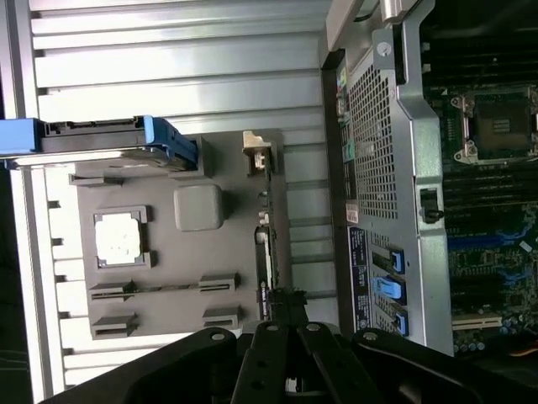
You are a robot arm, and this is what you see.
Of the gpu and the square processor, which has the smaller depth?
gpu

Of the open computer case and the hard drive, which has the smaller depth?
hard drive

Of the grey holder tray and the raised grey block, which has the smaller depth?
raised grey block

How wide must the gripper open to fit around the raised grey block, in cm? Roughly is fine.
3

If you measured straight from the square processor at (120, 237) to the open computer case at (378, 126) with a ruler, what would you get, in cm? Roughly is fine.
26

